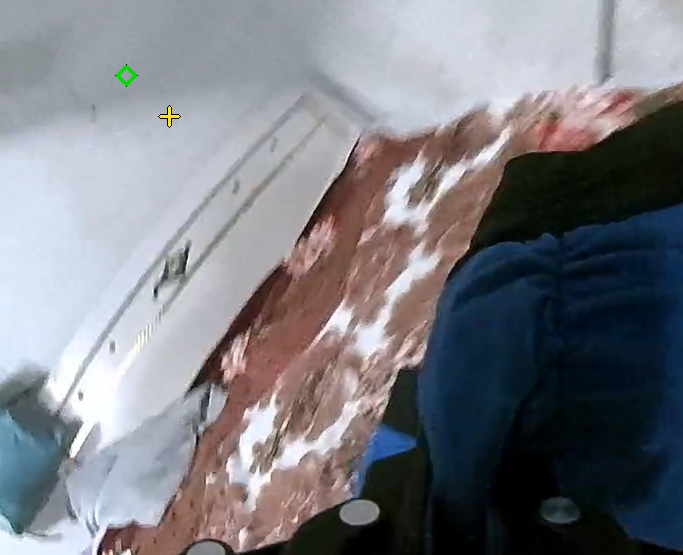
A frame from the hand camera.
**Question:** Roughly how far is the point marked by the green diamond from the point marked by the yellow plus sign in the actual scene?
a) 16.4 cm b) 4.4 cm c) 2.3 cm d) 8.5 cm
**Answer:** a

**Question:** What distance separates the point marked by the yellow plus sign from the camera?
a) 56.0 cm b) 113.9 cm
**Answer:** b

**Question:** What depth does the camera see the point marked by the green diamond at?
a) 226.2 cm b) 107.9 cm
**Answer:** b

